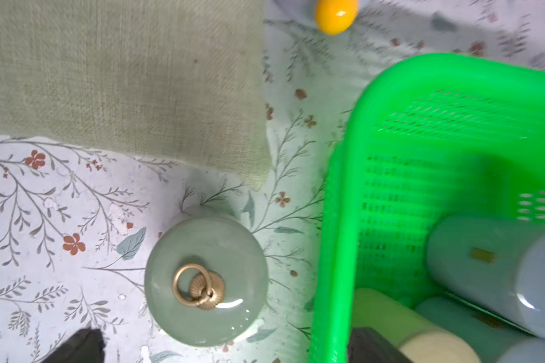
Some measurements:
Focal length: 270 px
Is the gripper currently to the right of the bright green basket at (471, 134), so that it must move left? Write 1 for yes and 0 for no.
0
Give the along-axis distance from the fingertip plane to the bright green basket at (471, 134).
about 175 mm
